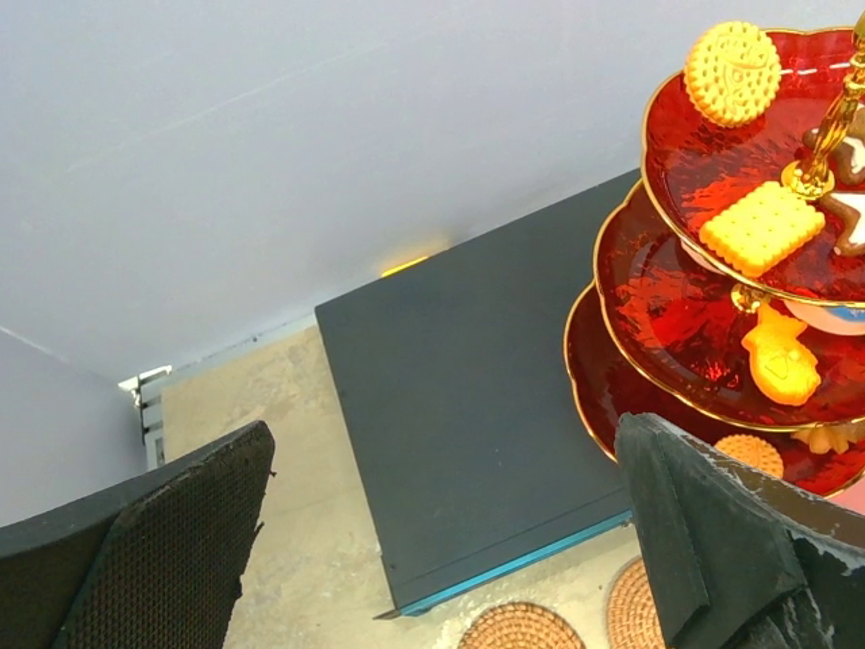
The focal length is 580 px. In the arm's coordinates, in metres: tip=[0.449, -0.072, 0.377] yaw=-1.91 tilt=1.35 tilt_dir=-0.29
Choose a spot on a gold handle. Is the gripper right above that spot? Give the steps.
Gold handle: pixel (807, 176)
Spot straight below the gripper: (556, 584)
Gap right in the picture ≈ 0.141 m
Gap up in the picture ≈ 0.138 m
Picture right, in the arm's axes = (cos(yaw), sin(yaw)) = (cos(-1.91), sin(-1.91)) = (-0.333, -0.943)
Picture up, in the arm's axes = (-sin(yaw), cos(yaw)) = (0.943, -0.333)
Move = gap right × picture right + gap up × picture up = 0.141 × (-0.333, -0.943) + 0.138 × (0.943, -0.333) = (0.083, -0.179) m
New position = tip + move = (0.449, -0.072) + (0.083, -0.179) = (0.532, -0.251) m
Distance to move = √(0.083² + (-0.179)²) = 0.197 m
Lined up (within 0.02 m)? 0.197 ≥ 0.02, so no
